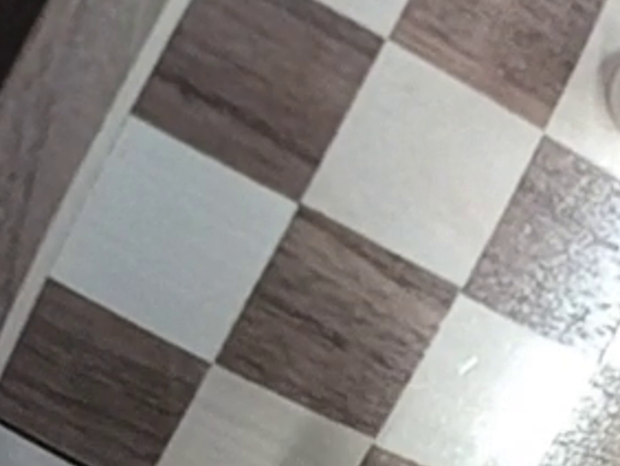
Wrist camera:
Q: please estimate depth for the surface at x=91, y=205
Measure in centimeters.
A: About 11.5 centimeters
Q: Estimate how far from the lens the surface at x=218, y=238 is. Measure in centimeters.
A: About 11.8 centimeters
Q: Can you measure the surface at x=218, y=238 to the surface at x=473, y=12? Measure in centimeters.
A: About 5.5 centimeters
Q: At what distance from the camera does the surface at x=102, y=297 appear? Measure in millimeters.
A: About 118 millimeters
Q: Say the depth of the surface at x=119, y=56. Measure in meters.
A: About 0.112 meters
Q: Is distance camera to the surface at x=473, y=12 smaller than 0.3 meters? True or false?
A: True
